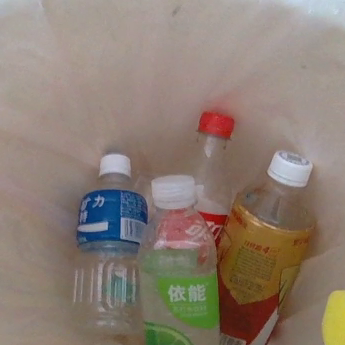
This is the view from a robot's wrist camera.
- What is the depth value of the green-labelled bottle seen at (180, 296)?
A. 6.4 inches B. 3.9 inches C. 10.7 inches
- C
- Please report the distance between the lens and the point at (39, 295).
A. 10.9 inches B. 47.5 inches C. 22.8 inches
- A
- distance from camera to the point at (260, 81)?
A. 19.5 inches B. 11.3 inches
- B
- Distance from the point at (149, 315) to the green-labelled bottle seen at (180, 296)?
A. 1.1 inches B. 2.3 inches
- A
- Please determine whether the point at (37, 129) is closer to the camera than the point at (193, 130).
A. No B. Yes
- B
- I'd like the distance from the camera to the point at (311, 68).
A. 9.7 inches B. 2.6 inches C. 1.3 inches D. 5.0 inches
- A
